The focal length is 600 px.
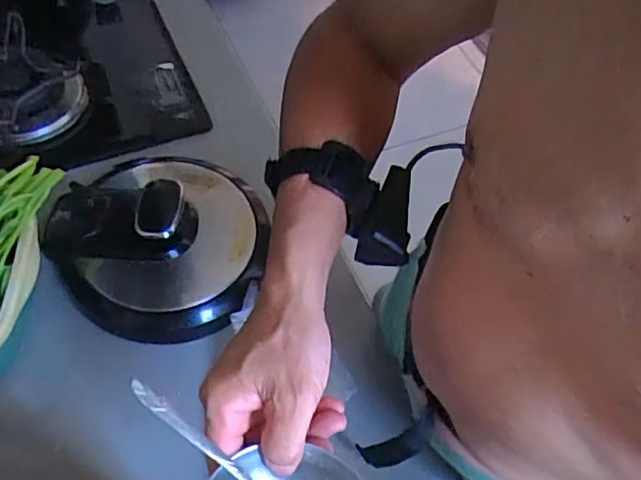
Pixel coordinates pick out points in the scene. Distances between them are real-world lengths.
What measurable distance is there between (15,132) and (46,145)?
0.048 meters

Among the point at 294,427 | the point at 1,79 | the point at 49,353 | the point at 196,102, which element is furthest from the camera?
the point at 196,102

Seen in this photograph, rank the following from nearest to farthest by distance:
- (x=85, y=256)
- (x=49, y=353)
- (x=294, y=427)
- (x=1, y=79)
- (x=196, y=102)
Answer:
(x=294, y=427) → (x=49, y=353) → (x=85, y=256) → (x=1, y=79) → (x=196, y=102)

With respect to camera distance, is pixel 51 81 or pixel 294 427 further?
pixel 51 81

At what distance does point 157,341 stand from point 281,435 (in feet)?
1.268

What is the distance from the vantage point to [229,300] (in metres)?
0.707

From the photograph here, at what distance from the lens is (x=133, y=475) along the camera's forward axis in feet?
1.993

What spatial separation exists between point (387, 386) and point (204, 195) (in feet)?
1.094

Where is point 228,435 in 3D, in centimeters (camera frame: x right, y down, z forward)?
(-5.8, 12.3, 36.4)

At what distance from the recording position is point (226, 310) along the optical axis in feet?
2.326

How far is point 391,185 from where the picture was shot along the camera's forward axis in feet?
1.512

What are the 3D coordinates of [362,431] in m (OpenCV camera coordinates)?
(0.052, 0.244, 0.744)

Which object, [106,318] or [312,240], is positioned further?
[106,318]

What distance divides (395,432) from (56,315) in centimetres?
43.0

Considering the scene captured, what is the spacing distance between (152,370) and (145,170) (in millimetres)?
266

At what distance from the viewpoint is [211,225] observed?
0.721 metres

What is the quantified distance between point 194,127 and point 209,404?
70.9 cm

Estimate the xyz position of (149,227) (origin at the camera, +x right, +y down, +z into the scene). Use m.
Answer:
(-0.196, -0.013, 0.686)

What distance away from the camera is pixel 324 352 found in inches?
14.63

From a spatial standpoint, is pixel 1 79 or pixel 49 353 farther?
pixel 1 79

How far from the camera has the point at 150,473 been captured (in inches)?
24.08

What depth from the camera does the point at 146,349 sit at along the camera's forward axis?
2.259 ft

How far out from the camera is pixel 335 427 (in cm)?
40.1
